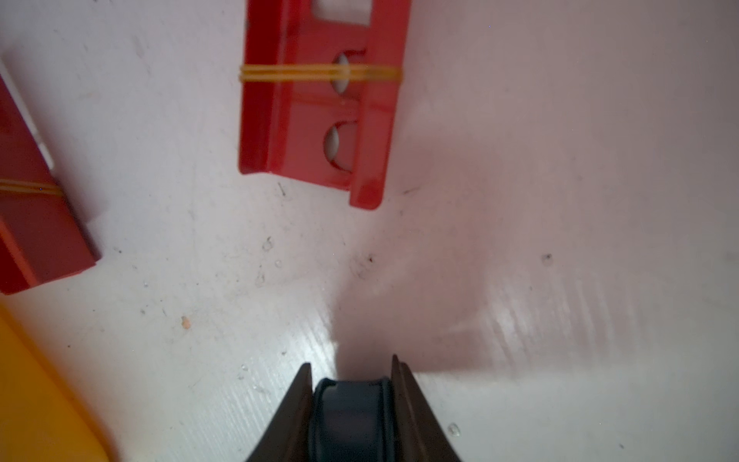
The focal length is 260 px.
Query: How far away from the viewer does the point at (661,76) sit?
Result: The picture puts the point at (661,76) at a depth of 6.3 centimetres.
Query: How far away from the viewer does the point at (643,101) sit?
Result: The picture puts the point at (643,101) at a depth of 6.5 centimetres.
Query: How far away from the viewer does the point at (440,312) sit?
Result: The picture puts the point at (440,312) at a depth of 9.1 centimetres.
Query: How far away from the viewer does the point at (524,216) sit?
Result: The picture puts the point at (524,216) at a depth of 7.7 centimetres.
Query: How far away from the viewer does the point at (85,345) sit?
Result: The picture puts the point at (85,345) at a depth of 14.4 centimetres.
